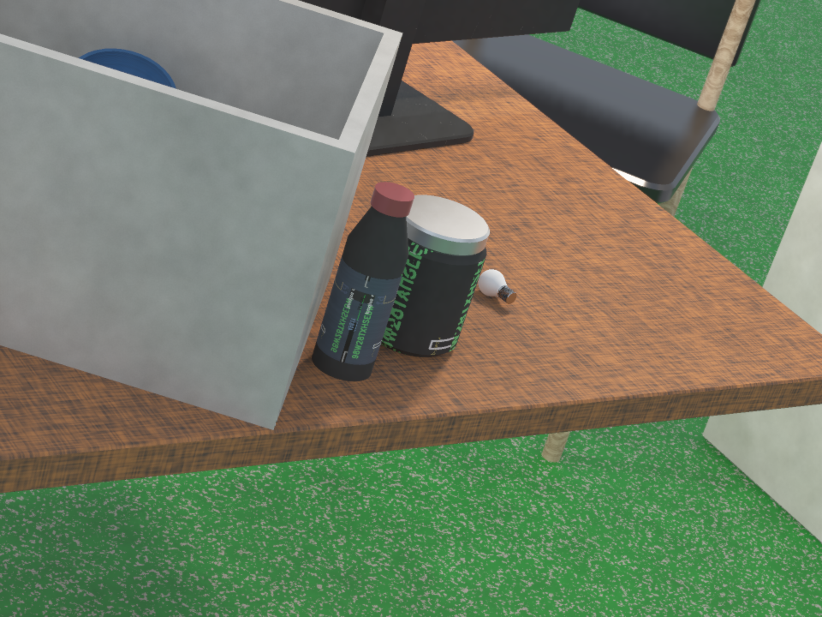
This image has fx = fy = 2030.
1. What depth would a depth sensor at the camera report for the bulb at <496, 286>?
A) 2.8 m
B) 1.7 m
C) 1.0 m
B
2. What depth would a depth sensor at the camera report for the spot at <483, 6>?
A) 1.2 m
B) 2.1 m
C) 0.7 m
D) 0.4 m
B
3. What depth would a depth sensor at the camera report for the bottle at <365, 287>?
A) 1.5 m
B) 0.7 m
A
